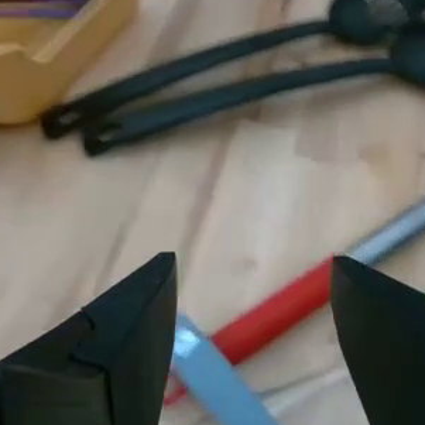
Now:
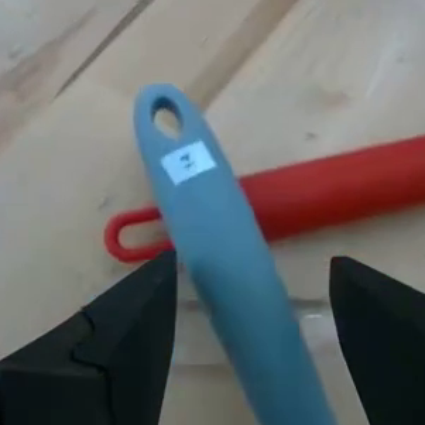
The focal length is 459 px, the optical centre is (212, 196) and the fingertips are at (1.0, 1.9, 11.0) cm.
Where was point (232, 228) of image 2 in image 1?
[215, 370]
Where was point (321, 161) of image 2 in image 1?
[251, 311]
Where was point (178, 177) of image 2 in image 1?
[181, 351]
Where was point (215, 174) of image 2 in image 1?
[199, 345]
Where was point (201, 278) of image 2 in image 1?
[204, 401]
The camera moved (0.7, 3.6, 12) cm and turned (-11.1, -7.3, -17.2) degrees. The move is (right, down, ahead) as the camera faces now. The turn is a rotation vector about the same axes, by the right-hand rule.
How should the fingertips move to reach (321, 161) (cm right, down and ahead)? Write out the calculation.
Match in image 1: (251, 311)
Lens distortion: small
Corrected for the turn = (251, 311) rotated by (11.1, 7.3, 17.2) degrees = (286, 237)
Disparity in y = 237 - 161 = 76 px
Pixels from centre = 237 - 196 = 41 px
Depth = (focal length * move down - pixels from centre * move ahead) / disparity = (459 * 3.6 - 41 * 12) / 76 = (1652.4 - 492) / 76 = 1160.4 / 76 = 15.3 cm
Right of the camera = (x - centre x) * depth / focal length = (321 - 212) * 15.3 / 459 = 3.6 cm
Down from the camera = (y - centre y) * depth / focal length = (161 - 196) * 15.3 / 459 = -1.2 cm
Offset = (right, down, depth) - fingertips = (3.6, -1.2, 15.3) - (1.0, 1.9, 11.0) = (2.6, -3.1, 4.3) cm
Between the fingers? no
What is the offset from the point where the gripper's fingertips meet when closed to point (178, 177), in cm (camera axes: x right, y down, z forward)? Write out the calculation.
Match in image 1: (181, 351)
Lens distortion: small
Corrected for the turn = (181, 351) rotated by (11.1, 7.3, 17.2) degrees = (209, 251)
Disparity in y = 251 - 177 = 74 px
Pixels from centre = 251 - 196 = 55 px
Depth = (focal length * move down - pixels from centre * move ahead) / disparity = (459 * 3.6 - 55 * 12) / 74 = (1652.4 - 660) / 74 = 992.4 / 74 = 13.4 cm
Right of the camera = (x - centre x) * depth / focal length = (178 - 212) * 13.4 / 459 = -1.0 cm
Down from the camera = (y - centre y) * depth / focal length = (177 - 196) * 13.4 / 459 = -0.6 cm
Offset = (right, down, depth) - fingertips = (-1.0, -0.6, 13.4) - (1.0, 1.9, 11.0) = (-2.0, -2.5, 2.4) cm
Between the fingers? no
